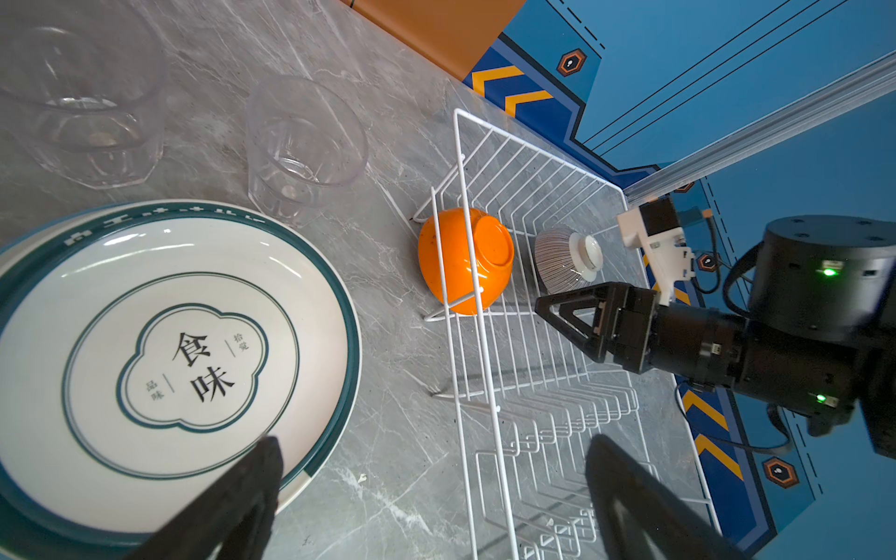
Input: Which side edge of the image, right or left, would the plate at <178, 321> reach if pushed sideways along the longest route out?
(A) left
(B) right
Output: (B) right
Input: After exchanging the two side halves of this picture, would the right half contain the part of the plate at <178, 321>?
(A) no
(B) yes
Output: (B) yes
